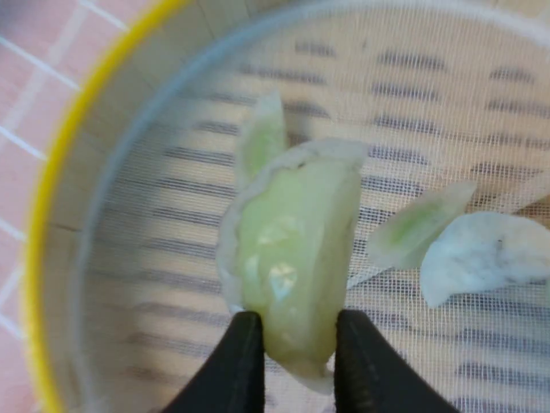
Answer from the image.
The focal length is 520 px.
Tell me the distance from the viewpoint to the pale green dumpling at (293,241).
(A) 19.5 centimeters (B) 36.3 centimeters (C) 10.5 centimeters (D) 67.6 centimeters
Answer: C
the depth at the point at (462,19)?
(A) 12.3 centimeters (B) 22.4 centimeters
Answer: B
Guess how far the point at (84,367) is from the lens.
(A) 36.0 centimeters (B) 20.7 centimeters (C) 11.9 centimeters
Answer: B
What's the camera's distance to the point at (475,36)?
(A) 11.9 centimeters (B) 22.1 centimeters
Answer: B
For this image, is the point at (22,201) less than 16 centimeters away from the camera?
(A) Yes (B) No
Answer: B
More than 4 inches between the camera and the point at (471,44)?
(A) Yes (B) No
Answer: A
